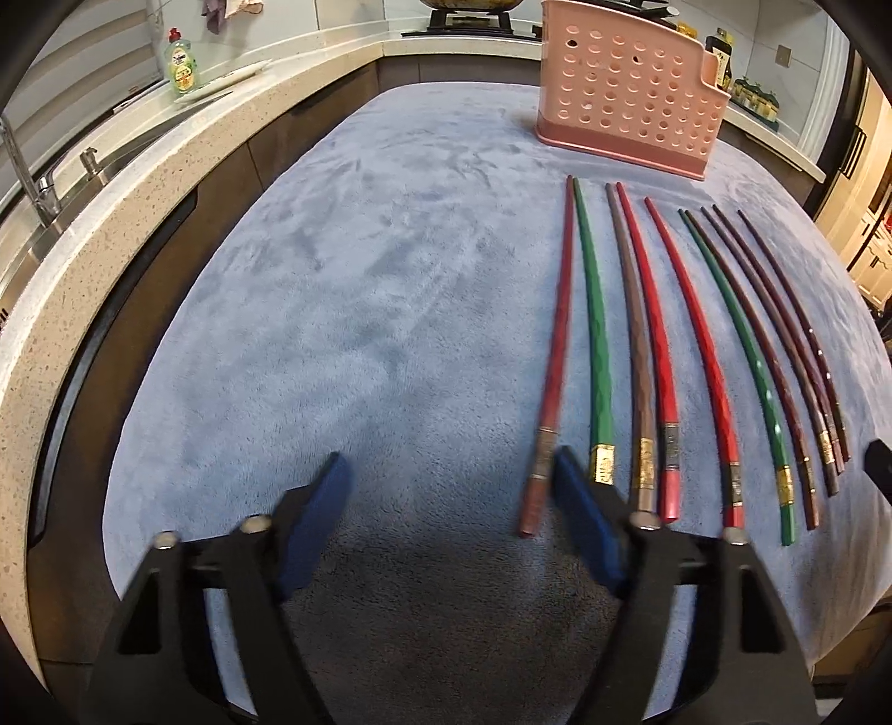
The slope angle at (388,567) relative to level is 0°.
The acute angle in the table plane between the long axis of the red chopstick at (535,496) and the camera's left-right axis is 75°.
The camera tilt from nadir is 31°.
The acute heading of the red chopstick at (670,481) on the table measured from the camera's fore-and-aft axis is 10°.
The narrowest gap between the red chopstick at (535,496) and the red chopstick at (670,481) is 2.7 cm.
